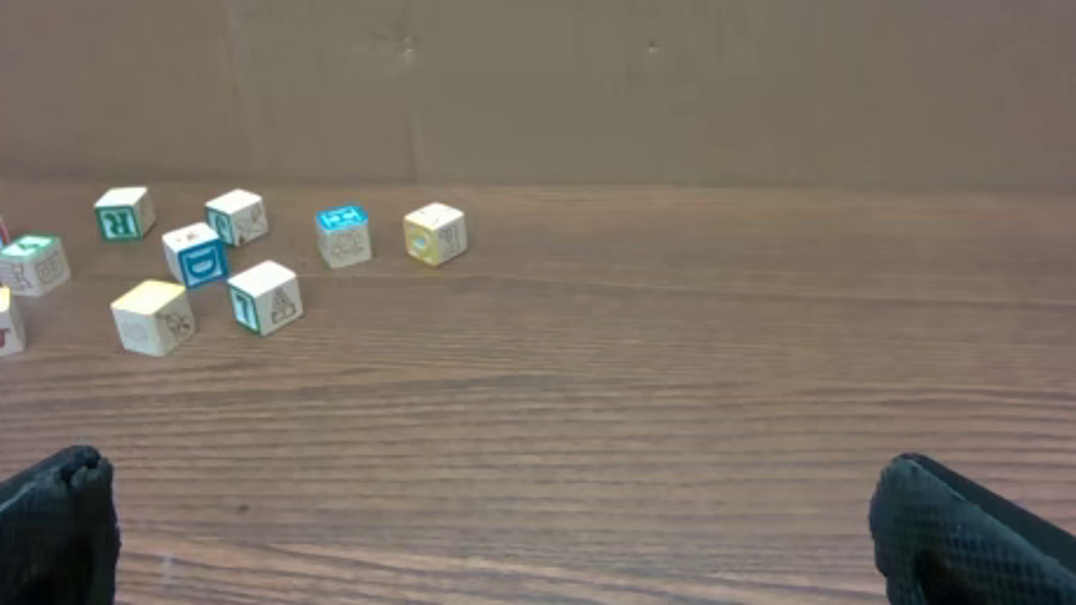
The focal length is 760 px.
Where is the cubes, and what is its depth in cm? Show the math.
Location: (198, 256)
Edges: (167, 264), (223, 246)
Size in pixels = √((223 − 167)² + (264 − 246)²) = 59 px
Real size ≈ 3.8 cm
Depth = focal length × real size ÷ size in pixels = 760 × 3.8 ÷ 59 = 48.9 cm
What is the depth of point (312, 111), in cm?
63.9
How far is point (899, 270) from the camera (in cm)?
49.0
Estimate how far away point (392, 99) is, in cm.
62.2
